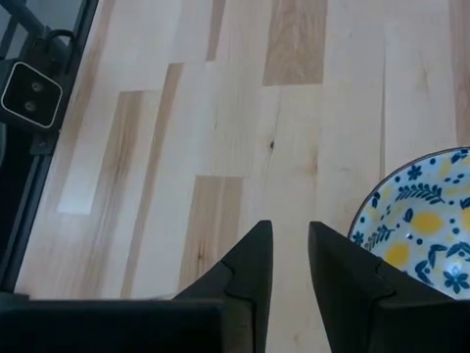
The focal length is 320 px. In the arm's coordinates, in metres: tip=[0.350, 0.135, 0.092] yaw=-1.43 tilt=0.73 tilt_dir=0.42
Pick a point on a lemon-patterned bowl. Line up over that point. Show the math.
Lemon-patterned bowl: at (463, 235)
Where the gripper would land: (315, 260)
Error right in the image ≈ 0.083 m
Error up in the image ≈ 0.010 m
Image right, in the arm's axes = (cos(yaw), sin(yaw)) = (cos(-1.43), sin(-1.43)) = (0.140, -0.990)
Image up, in the arm's axes = (-sin(yaw), cos(yaw)) = (0.990, 0.140)
Move = error right × image right + error up × image up = 0.083 × (0.140, -0.990) + 0.010 × (0.990, 0.140) = (0.022, -0.081) m
Target = tip + move = (0.350, 0.135) + (0.022, -0.081) = (0.372, 0.054) m
Length of the move = √(0.022² + (-0.081)²) = 0.084 m
Lined up already (within 0.02 m)? 0.084 ≥ 0.02, so no
